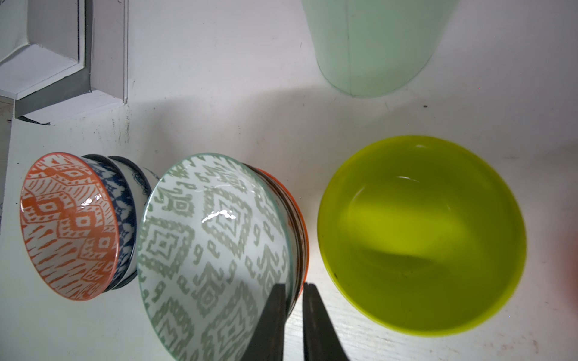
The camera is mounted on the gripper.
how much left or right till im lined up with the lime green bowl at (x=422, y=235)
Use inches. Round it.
Roughly 4 inches to the right.
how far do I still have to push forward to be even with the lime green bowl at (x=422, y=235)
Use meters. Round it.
Roughly 0.06 meters ahead of the tips.
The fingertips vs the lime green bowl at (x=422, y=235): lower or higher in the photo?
The fingertips are lower in the photo.
